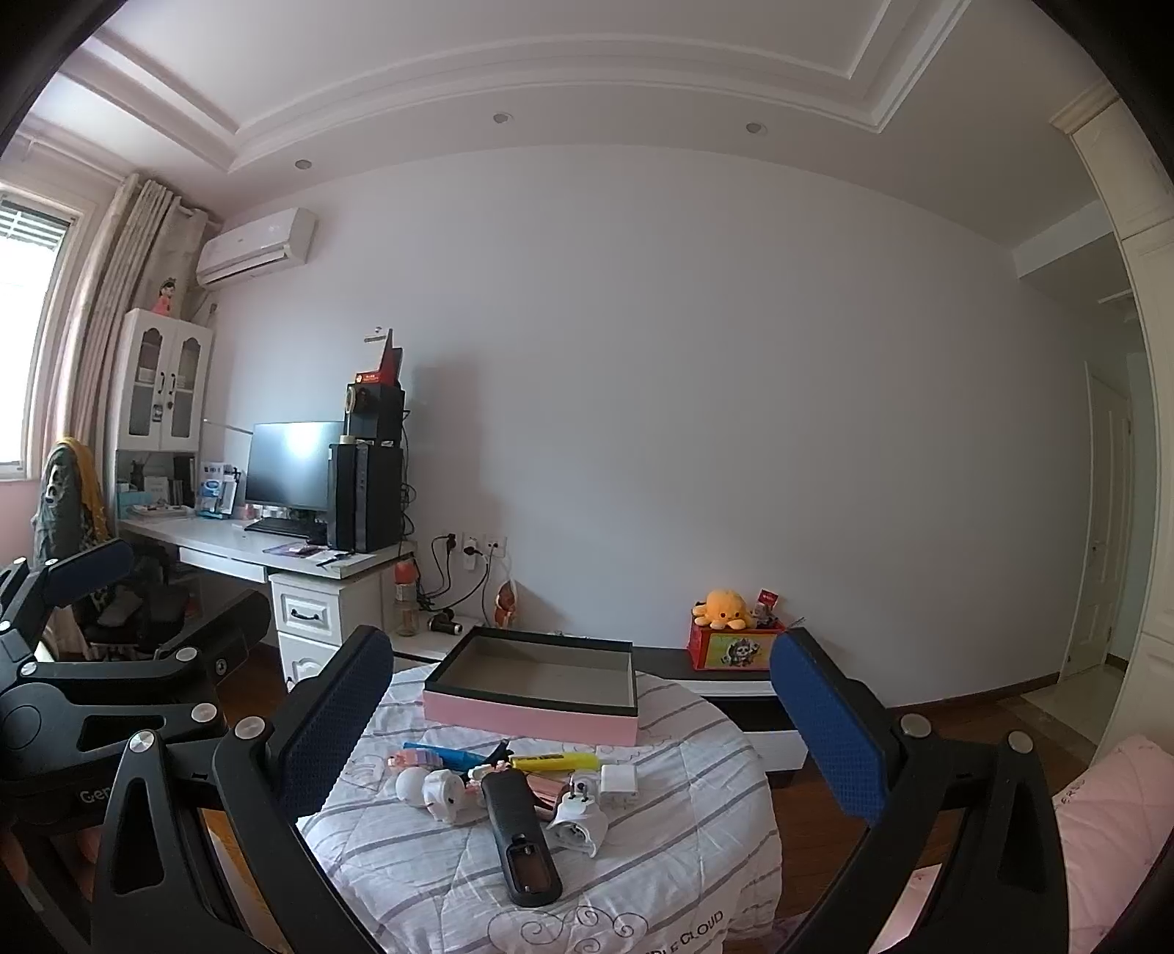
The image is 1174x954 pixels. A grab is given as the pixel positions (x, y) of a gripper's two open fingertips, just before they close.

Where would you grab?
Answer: [[591, 784], [644, 787]]

